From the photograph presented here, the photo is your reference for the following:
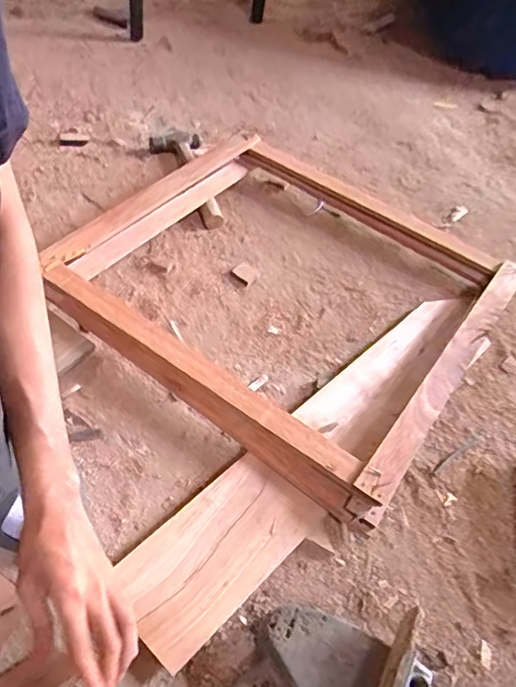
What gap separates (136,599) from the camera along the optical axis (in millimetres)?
462

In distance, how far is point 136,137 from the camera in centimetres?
104.3

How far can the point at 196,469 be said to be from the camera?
22.86 inches

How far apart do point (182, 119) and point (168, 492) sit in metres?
0.852

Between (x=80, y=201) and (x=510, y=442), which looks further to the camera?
(x=80, y=201)

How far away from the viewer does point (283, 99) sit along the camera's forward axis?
1.220 metres

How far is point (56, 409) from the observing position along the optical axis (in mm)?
446

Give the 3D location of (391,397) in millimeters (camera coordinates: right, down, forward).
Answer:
(167, 71, 687)

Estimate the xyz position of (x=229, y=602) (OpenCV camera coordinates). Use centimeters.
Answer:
(-2.8, 25.2, 48.3)

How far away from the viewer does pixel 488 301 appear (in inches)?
31.27

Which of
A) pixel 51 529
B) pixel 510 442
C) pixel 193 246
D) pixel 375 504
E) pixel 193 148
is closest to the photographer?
pixel 51 529

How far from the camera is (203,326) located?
73.6 cm

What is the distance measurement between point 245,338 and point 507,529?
0.392 metres

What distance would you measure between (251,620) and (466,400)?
1.342ft

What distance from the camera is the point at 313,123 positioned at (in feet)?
3.805

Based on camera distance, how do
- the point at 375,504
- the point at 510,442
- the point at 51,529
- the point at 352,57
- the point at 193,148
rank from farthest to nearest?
the point at 352,57, the point at 193,148, the point at 510,442, the point at 375,504, the point at 51,529

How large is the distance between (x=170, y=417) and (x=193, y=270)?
27.4 cm

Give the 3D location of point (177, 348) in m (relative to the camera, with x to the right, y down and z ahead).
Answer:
(-0.100, 0.007, 0.635)

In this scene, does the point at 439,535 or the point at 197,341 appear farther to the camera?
the point at 197,341

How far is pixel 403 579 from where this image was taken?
1.788 ft

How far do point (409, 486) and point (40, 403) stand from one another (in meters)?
0.425

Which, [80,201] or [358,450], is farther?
[80,201]

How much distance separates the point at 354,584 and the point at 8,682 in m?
0.346
